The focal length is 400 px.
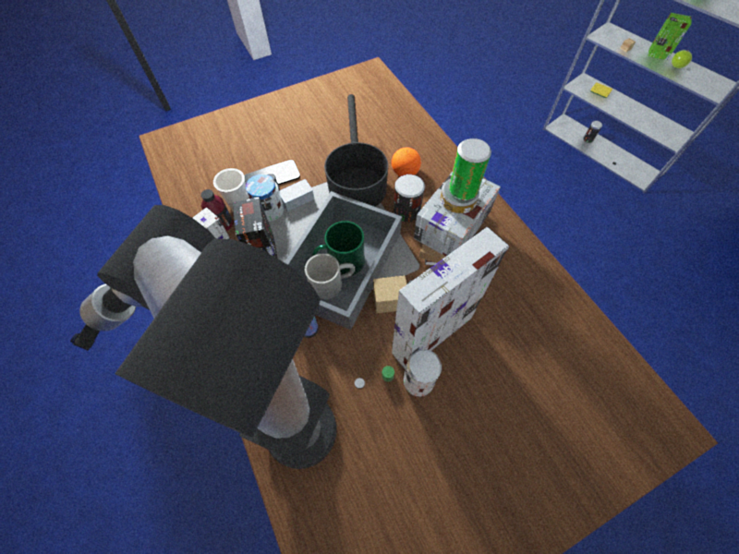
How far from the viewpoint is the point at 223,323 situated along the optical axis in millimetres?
276

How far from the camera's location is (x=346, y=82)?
138.7 cm

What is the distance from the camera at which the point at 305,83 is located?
138.7cm

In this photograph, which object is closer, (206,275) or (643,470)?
(206,275)

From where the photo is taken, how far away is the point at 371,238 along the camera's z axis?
3.498 ft

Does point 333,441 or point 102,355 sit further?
point 102,355

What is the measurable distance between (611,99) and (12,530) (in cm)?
333.8

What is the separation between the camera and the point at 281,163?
1.19 m

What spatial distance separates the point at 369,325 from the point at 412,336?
24.1 centimetres

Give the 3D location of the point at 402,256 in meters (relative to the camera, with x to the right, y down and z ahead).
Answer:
(0.085, -0.054, 1.042)

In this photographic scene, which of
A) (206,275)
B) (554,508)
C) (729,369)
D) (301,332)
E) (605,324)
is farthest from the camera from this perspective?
(729,369)

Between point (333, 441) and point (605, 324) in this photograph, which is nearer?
point (333, 441)

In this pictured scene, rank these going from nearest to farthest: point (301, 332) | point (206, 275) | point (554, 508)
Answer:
point (206, 275) → point (301, 332) → point (554, 508)

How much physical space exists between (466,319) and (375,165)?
519mm

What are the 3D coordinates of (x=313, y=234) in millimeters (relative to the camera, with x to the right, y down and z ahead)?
(-141, -109, 1022)

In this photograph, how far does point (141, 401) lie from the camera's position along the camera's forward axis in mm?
1727

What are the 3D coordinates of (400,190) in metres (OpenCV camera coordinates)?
(0.077, -0.215, 1.007)

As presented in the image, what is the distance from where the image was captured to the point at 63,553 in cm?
146.5

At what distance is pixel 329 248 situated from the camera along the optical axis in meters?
0.93

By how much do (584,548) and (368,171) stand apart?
5.018ft

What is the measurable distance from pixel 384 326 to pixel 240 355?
2.255 feet

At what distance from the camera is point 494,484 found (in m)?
0.79

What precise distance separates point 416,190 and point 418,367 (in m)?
0.45
